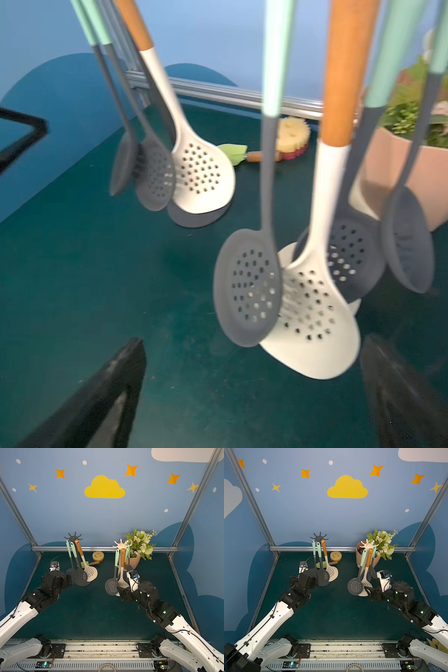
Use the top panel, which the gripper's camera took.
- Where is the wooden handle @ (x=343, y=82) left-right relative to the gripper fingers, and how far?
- right: 4.0cm
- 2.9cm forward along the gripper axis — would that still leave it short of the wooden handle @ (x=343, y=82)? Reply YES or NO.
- YES
